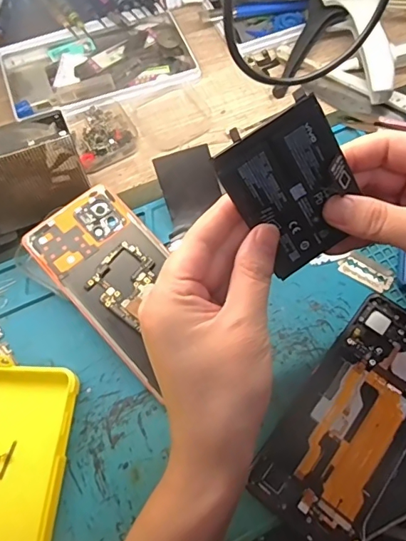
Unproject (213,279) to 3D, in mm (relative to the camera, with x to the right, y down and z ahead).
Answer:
(6, 4, 258)

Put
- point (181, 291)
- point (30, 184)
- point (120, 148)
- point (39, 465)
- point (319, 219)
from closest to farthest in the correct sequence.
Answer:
point (181, 291) < point (319, 219) < point (39, 465) < point (30, 184) < point (120, 148)

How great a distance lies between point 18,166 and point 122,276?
0.337 ft

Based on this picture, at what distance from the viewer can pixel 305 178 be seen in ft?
0.828

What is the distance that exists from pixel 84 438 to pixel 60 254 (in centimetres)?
12.8

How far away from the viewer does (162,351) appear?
233mm

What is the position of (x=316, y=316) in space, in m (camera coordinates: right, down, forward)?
(0.085, 0.034, 0.349)

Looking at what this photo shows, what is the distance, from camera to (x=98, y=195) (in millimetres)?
367

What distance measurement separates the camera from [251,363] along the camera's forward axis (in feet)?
0.753

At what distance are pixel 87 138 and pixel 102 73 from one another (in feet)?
0.288

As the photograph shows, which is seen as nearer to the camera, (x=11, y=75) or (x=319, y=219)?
(x=319, y=219)

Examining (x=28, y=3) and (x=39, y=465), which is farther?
(x=28, y=3)

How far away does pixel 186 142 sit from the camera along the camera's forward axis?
41.1cm

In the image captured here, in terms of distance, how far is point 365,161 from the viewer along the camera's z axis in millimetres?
259

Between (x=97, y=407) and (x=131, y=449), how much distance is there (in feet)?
0.120

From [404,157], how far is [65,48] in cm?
36.5

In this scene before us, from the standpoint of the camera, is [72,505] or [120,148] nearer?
[72,505]

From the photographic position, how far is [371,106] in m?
0.435

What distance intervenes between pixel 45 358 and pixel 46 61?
0.300 m

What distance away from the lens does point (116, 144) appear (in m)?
0.417

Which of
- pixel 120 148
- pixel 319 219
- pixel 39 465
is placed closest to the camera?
pixel 319 219

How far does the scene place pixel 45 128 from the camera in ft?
1.084

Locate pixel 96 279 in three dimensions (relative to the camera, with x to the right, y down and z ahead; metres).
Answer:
(-0.076, 0.006, 0.346)
